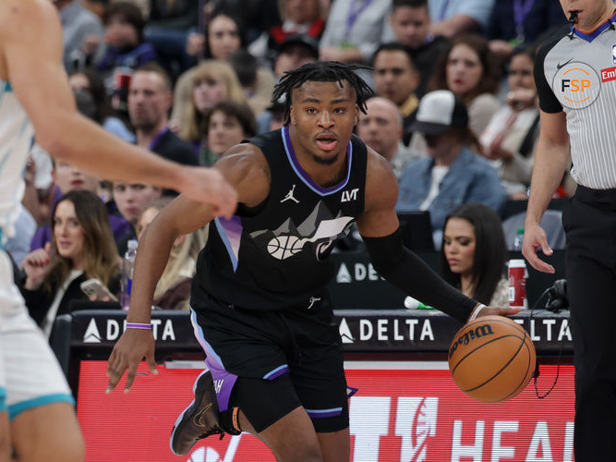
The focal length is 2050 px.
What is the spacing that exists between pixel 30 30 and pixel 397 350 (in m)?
5.32

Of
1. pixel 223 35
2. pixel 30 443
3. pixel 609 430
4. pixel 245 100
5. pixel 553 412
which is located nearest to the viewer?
pixel 30 443

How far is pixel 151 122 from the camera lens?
1811cm

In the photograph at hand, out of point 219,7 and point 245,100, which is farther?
point 219,7

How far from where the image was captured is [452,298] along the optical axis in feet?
29.8

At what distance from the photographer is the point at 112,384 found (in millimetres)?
7862

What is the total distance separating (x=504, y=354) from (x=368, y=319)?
1.73 meters

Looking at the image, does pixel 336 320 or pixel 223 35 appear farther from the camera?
pixel 223 35

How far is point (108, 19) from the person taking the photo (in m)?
24.5

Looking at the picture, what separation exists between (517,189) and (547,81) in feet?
23.3

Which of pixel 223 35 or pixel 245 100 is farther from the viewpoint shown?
pixel 223 35

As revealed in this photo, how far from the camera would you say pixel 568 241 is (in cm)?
876

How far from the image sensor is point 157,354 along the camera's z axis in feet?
35.5

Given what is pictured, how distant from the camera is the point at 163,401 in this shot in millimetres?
10702

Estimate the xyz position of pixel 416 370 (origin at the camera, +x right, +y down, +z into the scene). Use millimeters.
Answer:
(545, 706, 10329)

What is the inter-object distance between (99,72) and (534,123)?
28.6 feet

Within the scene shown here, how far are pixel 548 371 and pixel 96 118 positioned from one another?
9.91m

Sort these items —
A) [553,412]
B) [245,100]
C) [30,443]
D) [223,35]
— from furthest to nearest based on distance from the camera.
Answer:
[223,35], [245,100], [553,412], [30,443]

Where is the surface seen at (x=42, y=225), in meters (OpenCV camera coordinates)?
(-2.19, -0.04, 16.87)

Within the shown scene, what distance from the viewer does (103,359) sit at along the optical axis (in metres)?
10.9

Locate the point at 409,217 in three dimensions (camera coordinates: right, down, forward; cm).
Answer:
(64, -8, 1287)

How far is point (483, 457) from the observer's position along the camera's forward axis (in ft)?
32.8

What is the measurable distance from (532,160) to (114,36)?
8779 mm
